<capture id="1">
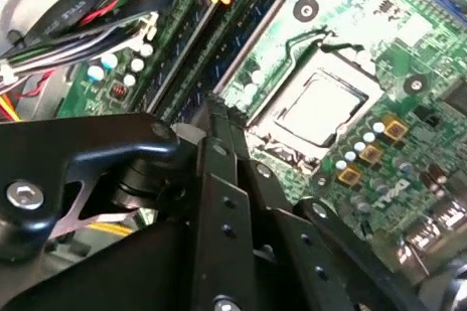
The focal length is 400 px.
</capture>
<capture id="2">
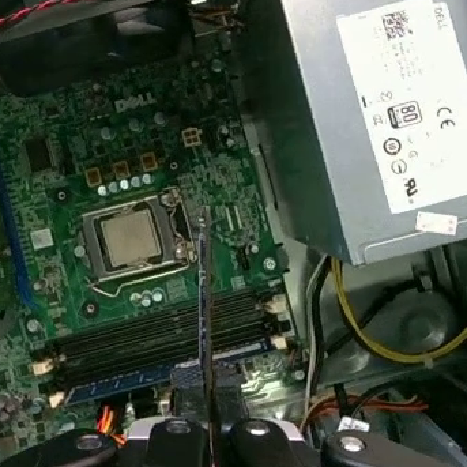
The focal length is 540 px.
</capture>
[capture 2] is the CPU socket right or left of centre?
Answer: left
